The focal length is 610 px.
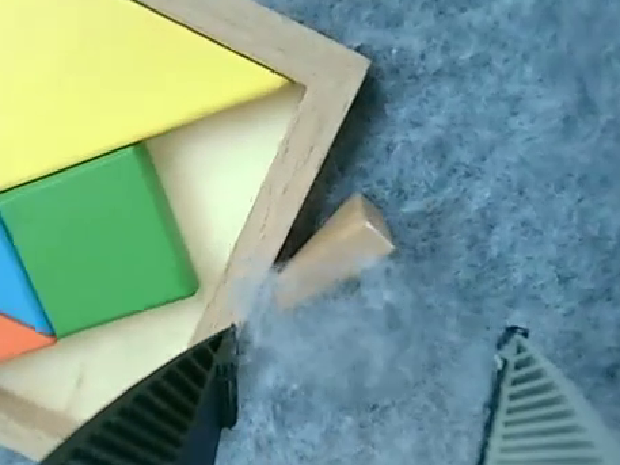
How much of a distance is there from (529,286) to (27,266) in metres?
0.11

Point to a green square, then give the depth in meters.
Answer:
(95, 239), 0.132 meters

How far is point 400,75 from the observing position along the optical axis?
0.429ft

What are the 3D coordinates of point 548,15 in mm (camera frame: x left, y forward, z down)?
(-47, 126, -43)

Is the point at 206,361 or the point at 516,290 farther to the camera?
the point at 516,290

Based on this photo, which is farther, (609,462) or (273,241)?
(273,241)

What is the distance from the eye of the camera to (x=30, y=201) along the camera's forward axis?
5.13 inches

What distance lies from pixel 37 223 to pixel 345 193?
68mm

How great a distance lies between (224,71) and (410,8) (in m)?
0.04

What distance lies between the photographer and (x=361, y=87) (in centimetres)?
13.2

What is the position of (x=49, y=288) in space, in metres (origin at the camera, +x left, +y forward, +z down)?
(0.059, 0.135, 0.013)

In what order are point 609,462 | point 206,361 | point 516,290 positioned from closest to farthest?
point 609,462 < point 206,361 < point 516,290

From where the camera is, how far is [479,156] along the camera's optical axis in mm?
134

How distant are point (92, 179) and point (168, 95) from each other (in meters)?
0.02

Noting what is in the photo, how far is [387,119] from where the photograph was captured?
0.13 m

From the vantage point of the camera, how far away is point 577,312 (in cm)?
14.1

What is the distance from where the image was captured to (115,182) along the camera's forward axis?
12.9 cm

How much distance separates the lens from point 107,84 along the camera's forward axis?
0.409ft
